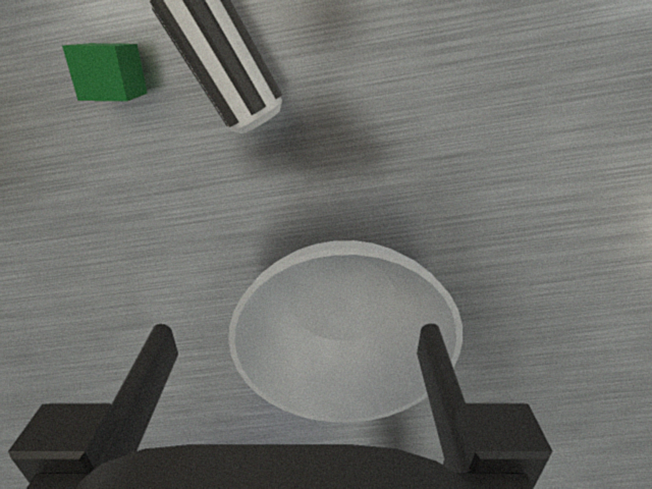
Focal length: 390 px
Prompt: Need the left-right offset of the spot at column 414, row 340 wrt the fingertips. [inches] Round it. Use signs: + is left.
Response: -2

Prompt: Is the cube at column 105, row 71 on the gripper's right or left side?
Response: left

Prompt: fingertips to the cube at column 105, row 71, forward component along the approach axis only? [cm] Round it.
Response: 7

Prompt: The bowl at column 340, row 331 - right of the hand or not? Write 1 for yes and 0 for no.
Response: 1

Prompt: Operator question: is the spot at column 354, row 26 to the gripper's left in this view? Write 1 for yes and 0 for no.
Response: 0

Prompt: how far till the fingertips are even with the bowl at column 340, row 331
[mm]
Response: 82

